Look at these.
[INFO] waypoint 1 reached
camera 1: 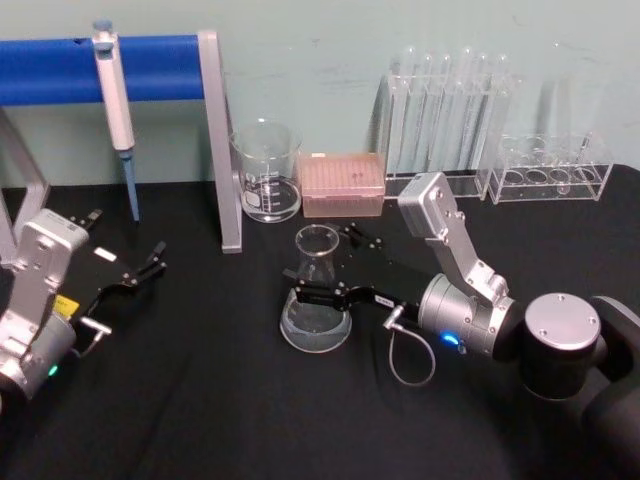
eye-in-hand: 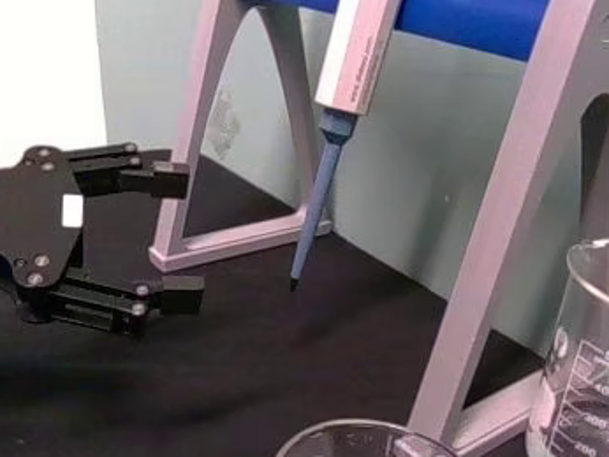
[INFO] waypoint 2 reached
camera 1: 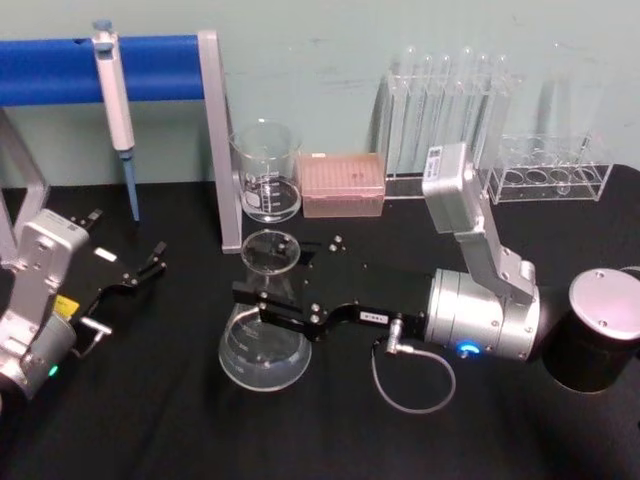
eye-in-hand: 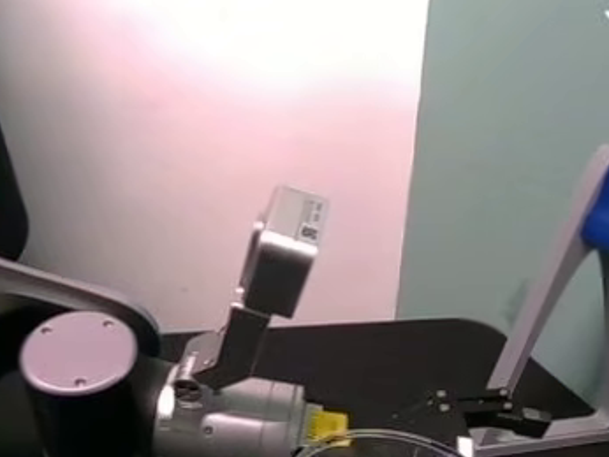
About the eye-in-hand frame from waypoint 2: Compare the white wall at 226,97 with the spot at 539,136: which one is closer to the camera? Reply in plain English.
The spot at 539,136 is closer.

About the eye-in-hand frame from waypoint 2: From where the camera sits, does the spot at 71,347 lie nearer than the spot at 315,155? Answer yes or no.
Yes.

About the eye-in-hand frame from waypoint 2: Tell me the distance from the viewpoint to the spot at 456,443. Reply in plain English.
Roughly 0.372 m from the viewpoint.

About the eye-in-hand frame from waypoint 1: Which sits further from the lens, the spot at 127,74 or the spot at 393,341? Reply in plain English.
The spot at 127,74 is further.

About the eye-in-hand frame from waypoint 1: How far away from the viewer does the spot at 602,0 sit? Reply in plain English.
Depth: 0.282 m.

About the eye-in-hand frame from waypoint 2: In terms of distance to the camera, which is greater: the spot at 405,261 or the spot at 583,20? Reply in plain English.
The more distant is the spot at 405,261.

